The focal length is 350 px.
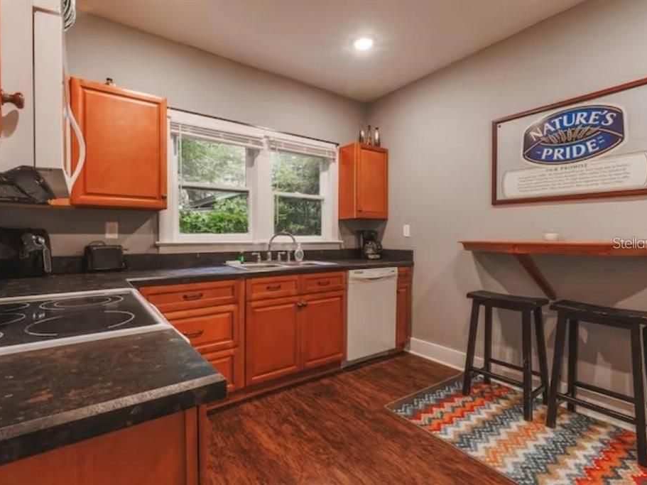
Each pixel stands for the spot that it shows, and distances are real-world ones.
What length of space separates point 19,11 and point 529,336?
2817mm

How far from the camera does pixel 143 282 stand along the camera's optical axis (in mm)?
1993

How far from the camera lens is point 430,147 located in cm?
329

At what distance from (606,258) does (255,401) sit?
8.13 feet

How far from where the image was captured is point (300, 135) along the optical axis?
340 centimetres

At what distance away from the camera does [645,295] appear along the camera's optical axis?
2.08 metres

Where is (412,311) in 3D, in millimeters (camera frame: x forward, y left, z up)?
(3470, -875, -682)

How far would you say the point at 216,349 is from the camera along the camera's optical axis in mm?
2294

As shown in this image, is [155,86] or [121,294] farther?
[155,86]

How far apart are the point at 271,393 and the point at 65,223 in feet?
6.08

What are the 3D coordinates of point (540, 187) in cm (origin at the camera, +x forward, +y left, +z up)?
(252, -155, 39)

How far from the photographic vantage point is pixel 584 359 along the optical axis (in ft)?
7.62

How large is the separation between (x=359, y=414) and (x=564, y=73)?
2676 mm

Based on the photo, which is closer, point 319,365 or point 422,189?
point 319,365

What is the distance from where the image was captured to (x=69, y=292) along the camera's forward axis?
4.99 ft

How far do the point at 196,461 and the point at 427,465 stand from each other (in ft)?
4.98

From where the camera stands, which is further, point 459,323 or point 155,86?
point 459,323

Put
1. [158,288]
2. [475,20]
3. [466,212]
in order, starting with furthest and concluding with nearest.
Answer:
[466,212] > [475,20] > [158,288]

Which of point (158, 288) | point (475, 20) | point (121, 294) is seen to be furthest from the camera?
point (475, 20)

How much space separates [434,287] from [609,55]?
204 centimetres

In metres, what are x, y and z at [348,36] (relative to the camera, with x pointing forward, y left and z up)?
(2.63, -0.18, 1.55)

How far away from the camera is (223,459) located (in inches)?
71.3

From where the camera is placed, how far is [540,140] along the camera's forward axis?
8.27 feet
